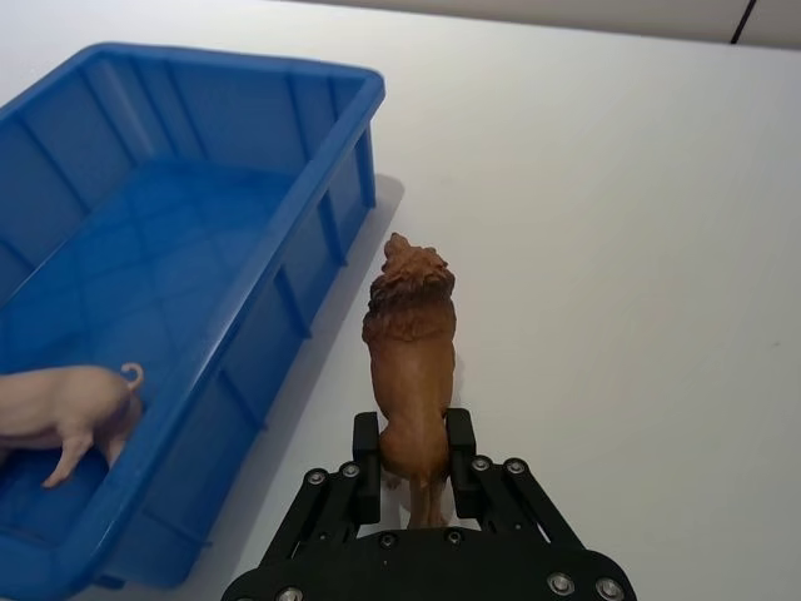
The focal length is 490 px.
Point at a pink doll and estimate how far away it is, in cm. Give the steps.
Pixel: (61, 408)
Edge pixels: (69, 367), (74, 470)
Size in pixels = sqrt((74 - 69)^2 + (470 - 367)^2) = 103 px
Actual size ≈ 4.0 cm
Depth = focal length * actual size / size in pixels = 490 * 4.0 / 103 = 19.0 cm
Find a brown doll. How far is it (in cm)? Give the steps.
Pixel: (409, 336)
Edge pixels: (404, 479), (411, 244)
Size in pixels = sqrt((411 - 404)^2 + (479 - 244)^2) = 235 px
Actual size ≈ 7.9 cm
Depth = focal length * actual size / size in pixels = 490 * 7.9 / 235 = 16.5 cm
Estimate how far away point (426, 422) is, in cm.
16.1
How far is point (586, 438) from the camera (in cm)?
19.8
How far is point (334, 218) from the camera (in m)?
0.228
